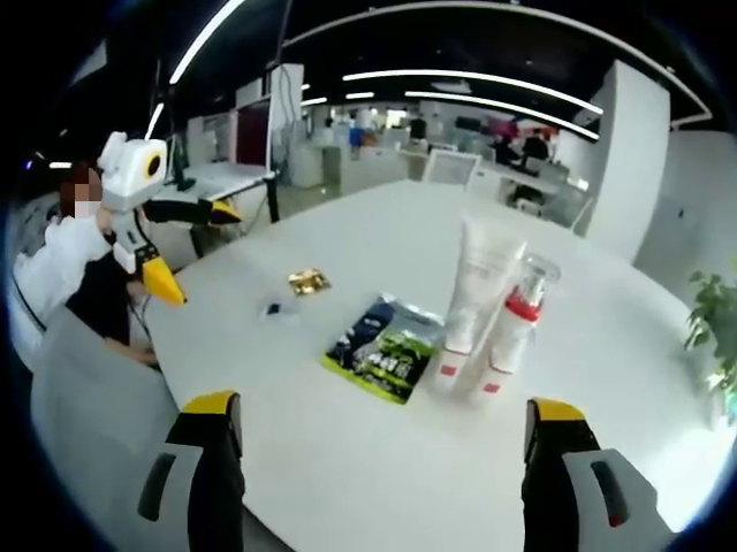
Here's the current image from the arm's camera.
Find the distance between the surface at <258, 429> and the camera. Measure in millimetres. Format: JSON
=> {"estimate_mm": 204}
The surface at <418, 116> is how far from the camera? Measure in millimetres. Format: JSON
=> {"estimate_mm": 3471}
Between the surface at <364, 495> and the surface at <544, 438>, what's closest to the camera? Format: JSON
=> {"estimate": "surface at <544, 438>"}
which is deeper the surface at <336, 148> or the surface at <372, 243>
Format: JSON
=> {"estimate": "surface at <336, 148>"}
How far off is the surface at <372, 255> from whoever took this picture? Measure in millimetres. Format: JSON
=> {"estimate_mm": 500}
